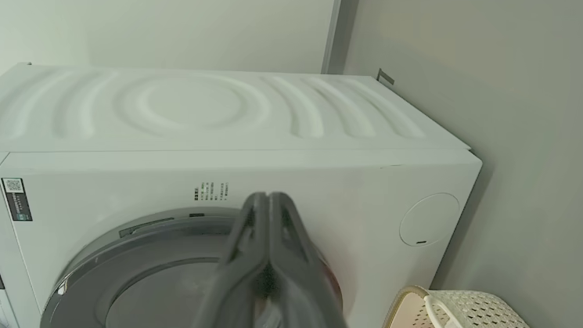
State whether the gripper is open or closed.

Closed

What's the distance from my viewpoint to the machine at (193,114)? I need it in centimeters. Digits only.

65.3

Pixel (199,88) vs pixel (492,225), which is nearer the lens?

pixel (492,225)

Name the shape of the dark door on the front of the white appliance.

Round

Depth of pixel (551,24) from the viewer? I need it in centimeters. Digits only.

56.7

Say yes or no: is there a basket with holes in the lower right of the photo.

Yes

How far from the camera would you say pixel (15,121) is? I need it in centimeters. Digits only.

54.5

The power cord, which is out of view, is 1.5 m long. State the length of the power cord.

The power cord is 1.5 m long.

